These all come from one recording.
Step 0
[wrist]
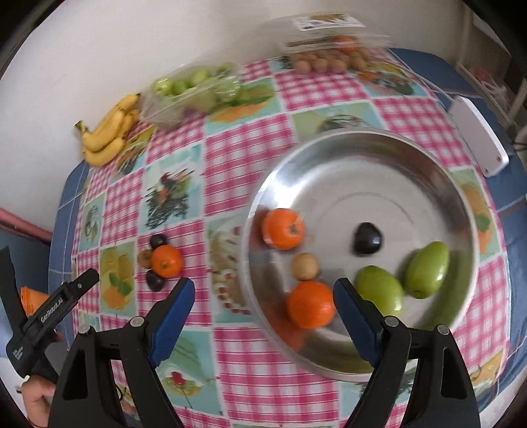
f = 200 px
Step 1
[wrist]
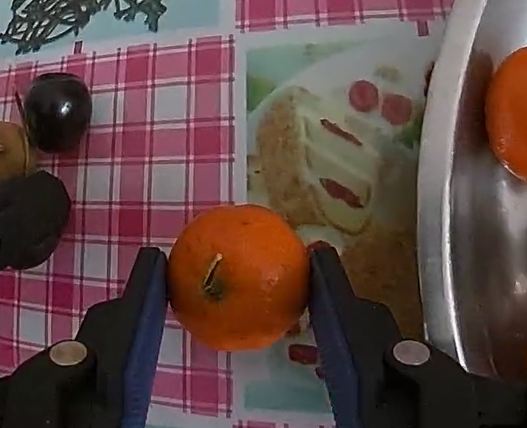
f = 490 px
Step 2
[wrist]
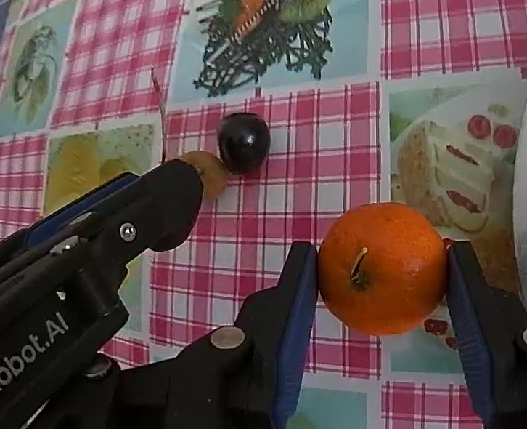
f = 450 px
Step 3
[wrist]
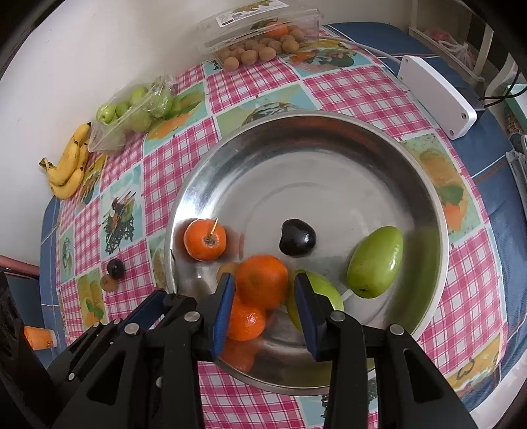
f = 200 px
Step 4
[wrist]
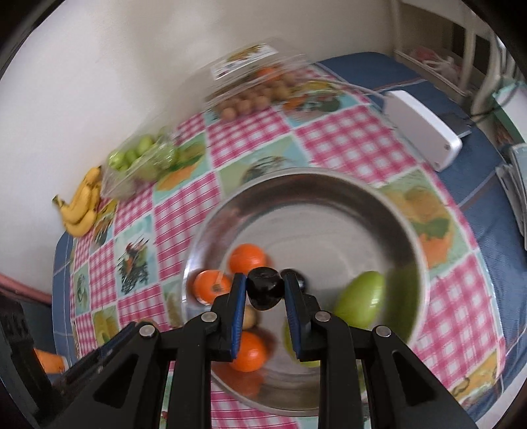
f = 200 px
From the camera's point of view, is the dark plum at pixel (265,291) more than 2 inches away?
yes
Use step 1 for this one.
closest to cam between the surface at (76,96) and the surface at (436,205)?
the surface at (436,205)
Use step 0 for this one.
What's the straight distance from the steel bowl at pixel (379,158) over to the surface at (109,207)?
17.3 inches
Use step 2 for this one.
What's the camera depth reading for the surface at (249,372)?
3.2 inches
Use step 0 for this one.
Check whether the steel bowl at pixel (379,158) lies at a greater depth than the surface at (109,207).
no
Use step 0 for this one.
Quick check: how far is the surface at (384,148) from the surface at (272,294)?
7.3 inches
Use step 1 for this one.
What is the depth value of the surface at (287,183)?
5.9 inches
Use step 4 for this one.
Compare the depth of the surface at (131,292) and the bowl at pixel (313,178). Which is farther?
the surface at (131,292)
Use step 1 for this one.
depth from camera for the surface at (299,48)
5.9 inches
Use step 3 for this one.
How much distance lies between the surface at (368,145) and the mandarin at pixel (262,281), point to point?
5.6 inches
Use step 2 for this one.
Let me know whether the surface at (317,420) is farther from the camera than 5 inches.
yes
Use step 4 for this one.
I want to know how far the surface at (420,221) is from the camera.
6.5 inches
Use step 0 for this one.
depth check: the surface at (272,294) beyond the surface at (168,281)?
no
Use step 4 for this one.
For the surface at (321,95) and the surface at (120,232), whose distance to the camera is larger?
the surface at (120,232)
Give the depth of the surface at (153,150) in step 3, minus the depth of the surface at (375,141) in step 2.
2.8 inches
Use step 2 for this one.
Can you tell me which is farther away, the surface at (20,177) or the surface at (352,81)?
the surface at (20,177)
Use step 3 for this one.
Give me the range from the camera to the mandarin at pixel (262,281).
4.8 inches
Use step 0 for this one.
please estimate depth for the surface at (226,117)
10.7 inches
